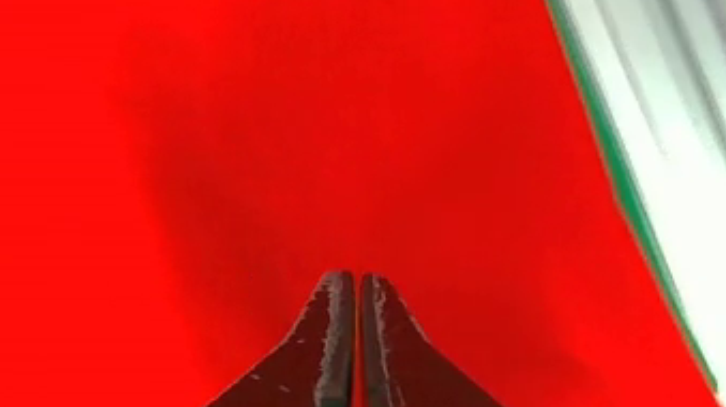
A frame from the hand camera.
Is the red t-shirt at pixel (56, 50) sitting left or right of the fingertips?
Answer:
left
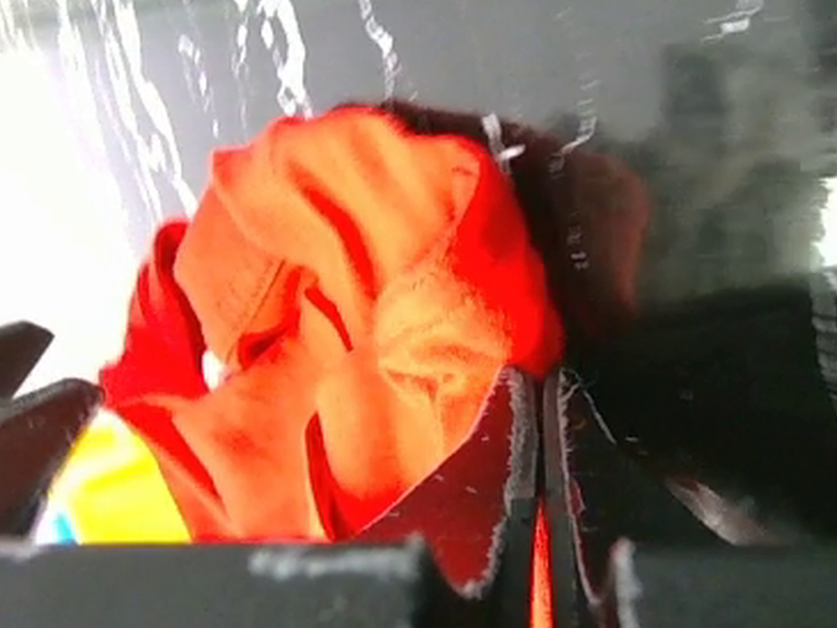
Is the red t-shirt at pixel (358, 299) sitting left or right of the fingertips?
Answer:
left
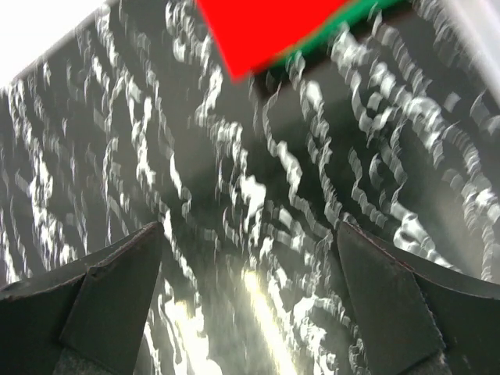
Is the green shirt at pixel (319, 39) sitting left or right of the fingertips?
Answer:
right
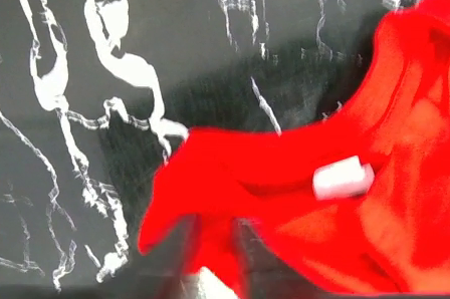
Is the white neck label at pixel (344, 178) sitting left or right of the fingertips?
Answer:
right
